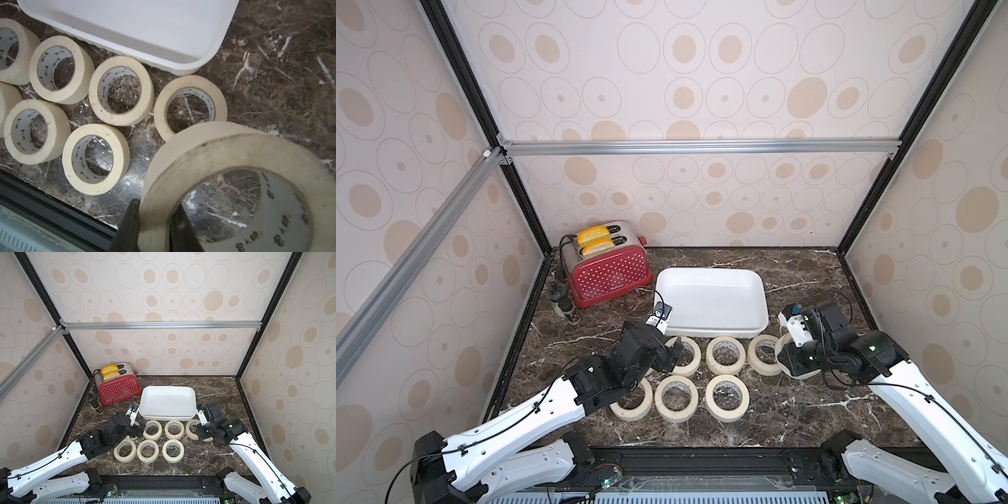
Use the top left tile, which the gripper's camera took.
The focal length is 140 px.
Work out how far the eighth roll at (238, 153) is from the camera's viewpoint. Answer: The eighth roll at (238, 153) sits about 2.8 in away.
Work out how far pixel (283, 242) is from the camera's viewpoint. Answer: Pixel (283, 242) sits about 3.8 in away.
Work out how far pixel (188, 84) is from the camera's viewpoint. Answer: Pixel (188, 84) sits about 9.2 in away.
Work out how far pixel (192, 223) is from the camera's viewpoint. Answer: Pixel (192, 223) sits about 10.4 in away.
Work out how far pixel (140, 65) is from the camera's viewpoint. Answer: Pixel (140, 65) sits about 9.4 in away.
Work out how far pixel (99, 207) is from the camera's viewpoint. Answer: Pixel (99, 207) sits about 10.7 in away.
